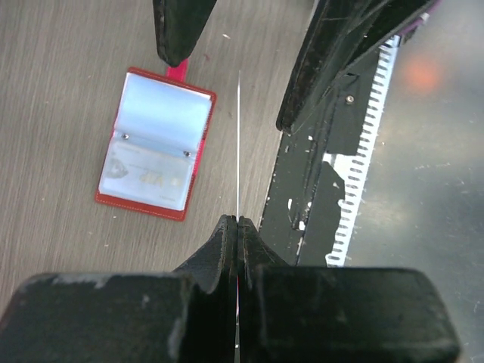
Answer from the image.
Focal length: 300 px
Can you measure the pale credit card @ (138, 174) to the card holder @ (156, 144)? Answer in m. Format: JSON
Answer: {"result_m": 0.040}
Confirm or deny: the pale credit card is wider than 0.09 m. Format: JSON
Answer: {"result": false}
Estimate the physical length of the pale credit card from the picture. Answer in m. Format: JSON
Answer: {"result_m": 0.096}
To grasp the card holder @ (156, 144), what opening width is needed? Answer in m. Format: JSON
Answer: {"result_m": 0.102}
